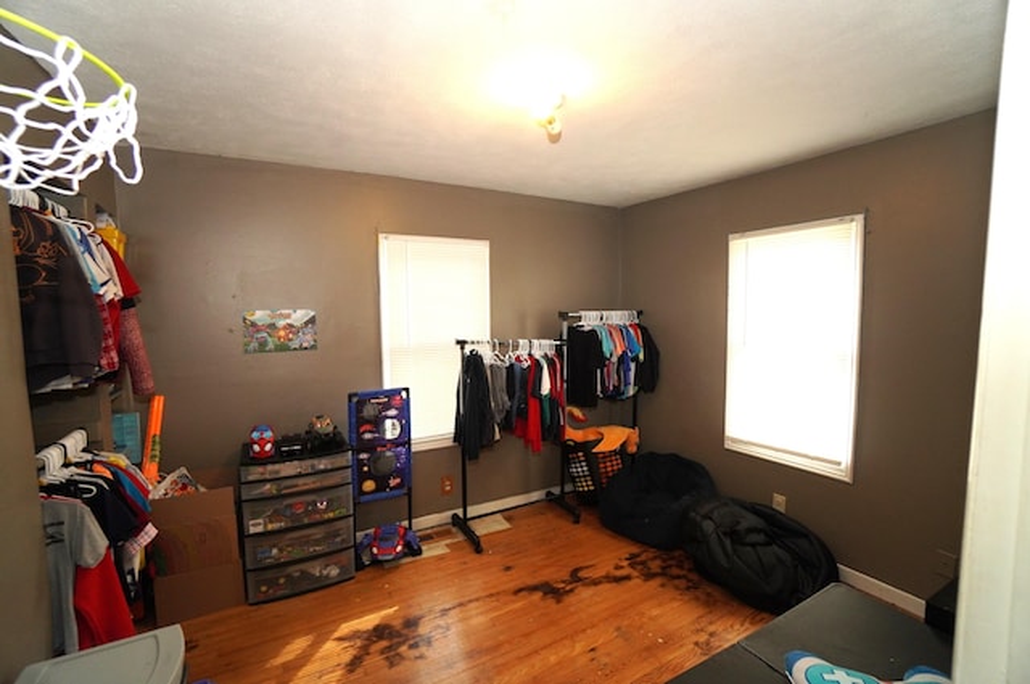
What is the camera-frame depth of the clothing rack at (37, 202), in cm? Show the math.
Opposite edges: (6, 193), (68, 211)
Real size across the line of sight ≈ 22.8 cm
Apparent size = √((68 − 6)² + (211 − 193)²) = 65 px
Focal length ≈ 450 px
Distance = focal length × real size ÷ apparent size = 450 × 22.8 ÷ 65 = 157.8 cm
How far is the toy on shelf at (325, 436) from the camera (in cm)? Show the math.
Opposite edges: (305, 434), (343, 434)
Real size across the line of sight ≈ 24.0 cm
Apparent size = 343 − 305 = 38 px
Distance = focal length × real size ÷ apparent size = 450 × 24.0 ÷ 38 = 284.2 cm
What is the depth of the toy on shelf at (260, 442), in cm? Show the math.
Opposite edges: (262, 424), (262, 459)
Real size across the line of sight ≈ 20.8 cm
Apparent size = 459 − 424 = 35 px
Distance = focal length × real size ÷ apparent size = 450 × 20.8 ÷ 35 = 267.4 cm
